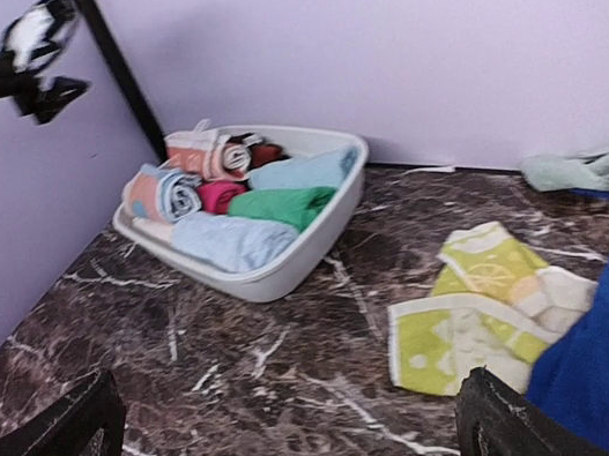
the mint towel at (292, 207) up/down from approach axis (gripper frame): down 12 cm
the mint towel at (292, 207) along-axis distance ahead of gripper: 34 cm
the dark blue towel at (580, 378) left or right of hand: right
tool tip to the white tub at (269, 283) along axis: 27 cm
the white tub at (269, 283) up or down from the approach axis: down
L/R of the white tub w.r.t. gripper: left
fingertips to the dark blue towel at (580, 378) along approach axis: 9 cm
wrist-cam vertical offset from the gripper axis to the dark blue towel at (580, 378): down 15 cm
